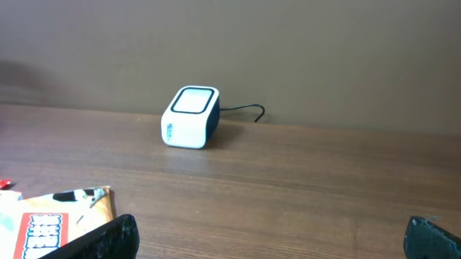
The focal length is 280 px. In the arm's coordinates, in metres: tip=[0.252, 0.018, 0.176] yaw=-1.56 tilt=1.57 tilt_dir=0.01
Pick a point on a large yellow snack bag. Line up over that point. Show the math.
Large yellow snack bag: pixel (43, 230)
Spot straight below the gripper: below the picture
Offset right in the picture ≈ -0.236 m
Offset up in the picture ≈ 0.146 m
Picture right, in the arm's axes = (cos(yaw), sin(yaw)) = (cos(-1.56), sin(-1.56)) = (0.011, -1.000)
Picture up, in the arm's axes = (-sin(yaw), cos(yaw)) = (1.000, 0.011)
Move = offset right × picture right + offset up × picture up = -0.236 × (0.011, -1.000) + 0.146 × (1.000, 0.011) = (0.143, 0.238) m
Target = tip + move = (0.252, 0.018) + (0.143, 0.238) = (0.395, 0.256) m
Length of the move = √(0.143² + 0.238²) = 0.278 m
Already lined up (within 0.02 m)? 0.278 ≥ 0.02, so no
